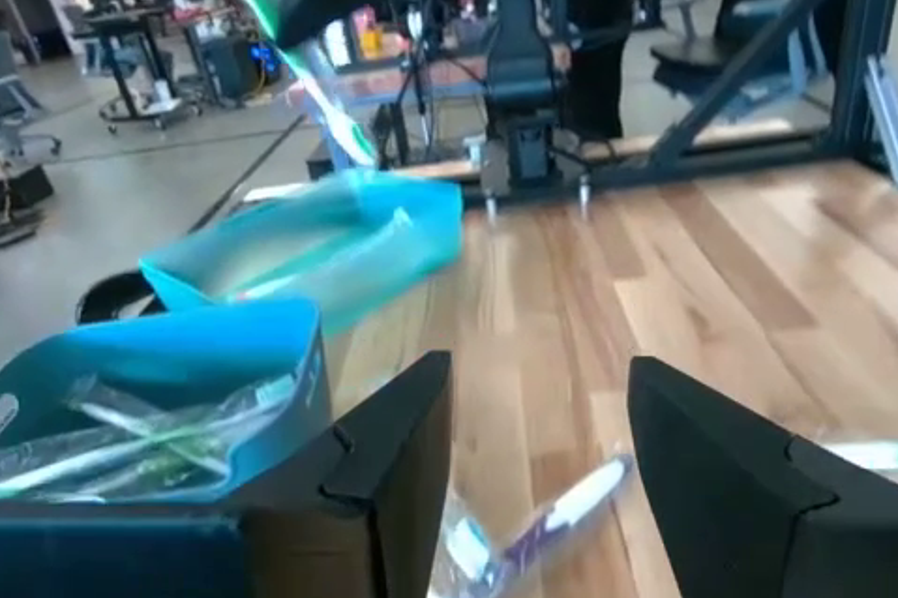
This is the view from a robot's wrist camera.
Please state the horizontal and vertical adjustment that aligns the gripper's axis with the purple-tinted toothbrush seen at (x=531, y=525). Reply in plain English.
Move the gripper 1.2 centimetres to the right and 17.2 centimetres down.
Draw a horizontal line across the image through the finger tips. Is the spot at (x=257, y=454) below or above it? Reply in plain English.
The spot at (x=257, y=454) appears below the finger tips in the image.
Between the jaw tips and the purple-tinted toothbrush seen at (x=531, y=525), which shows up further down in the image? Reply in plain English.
The purple-tinted toothbrush seen at (x=531, y=525) is further down in the image.
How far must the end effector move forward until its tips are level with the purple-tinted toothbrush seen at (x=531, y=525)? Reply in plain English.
16.0 centimetres or so.
